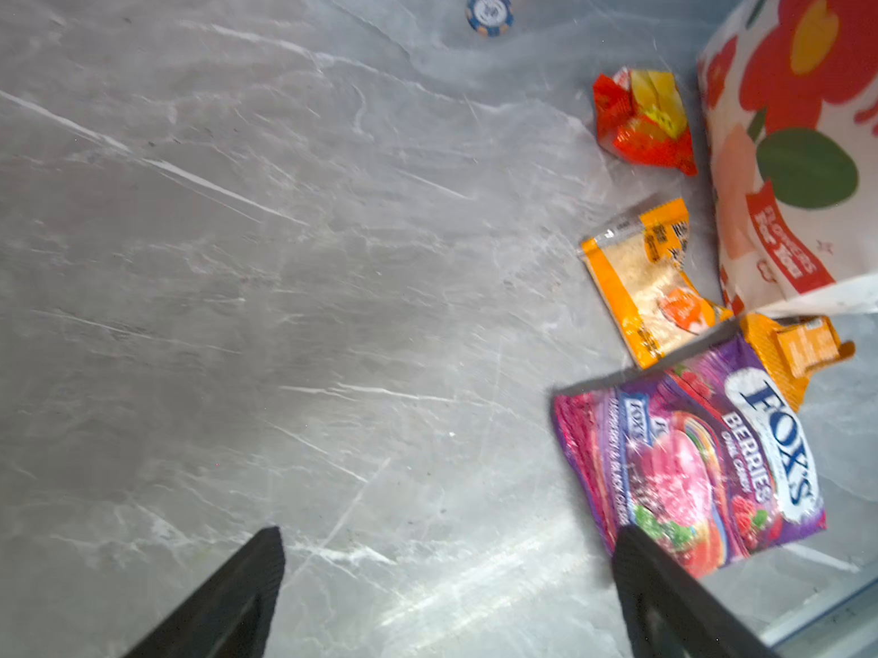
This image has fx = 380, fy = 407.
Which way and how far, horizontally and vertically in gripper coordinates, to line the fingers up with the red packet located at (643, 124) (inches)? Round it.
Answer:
Aligning the claw with the red packet located at (643, 124) in the gripper's frame takes 6 inches right and 4 inches up.
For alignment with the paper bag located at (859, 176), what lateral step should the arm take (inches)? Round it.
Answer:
Maybe 8 inches right.
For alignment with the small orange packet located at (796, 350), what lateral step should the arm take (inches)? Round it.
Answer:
Maybe 10 inches right.
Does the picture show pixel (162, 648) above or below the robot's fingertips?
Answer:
Pixel (162, 648) appears below the robot's fingertips in the picture.
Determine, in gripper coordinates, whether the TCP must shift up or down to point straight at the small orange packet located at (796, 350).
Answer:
In the gripper frame, the vertical direction toward the small orange packet located at (796, 350) is down.
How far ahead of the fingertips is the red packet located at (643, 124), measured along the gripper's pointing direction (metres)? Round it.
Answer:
Approx. 0.24 metres.
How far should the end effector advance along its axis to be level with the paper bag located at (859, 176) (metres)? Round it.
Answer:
The paper bag located at (859, 176) is 0.13 metres ahead.
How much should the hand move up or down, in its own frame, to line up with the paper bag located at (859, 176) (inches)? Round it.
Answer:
In the end effector's frame, the vertical correction needed to align with the paper bag located at (859, 176) is 3 inches up.
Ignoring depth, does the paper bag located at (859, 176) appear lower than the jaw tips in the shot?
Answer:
No.
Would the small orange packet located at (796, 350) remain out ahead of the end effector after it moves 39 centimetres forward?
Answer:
no
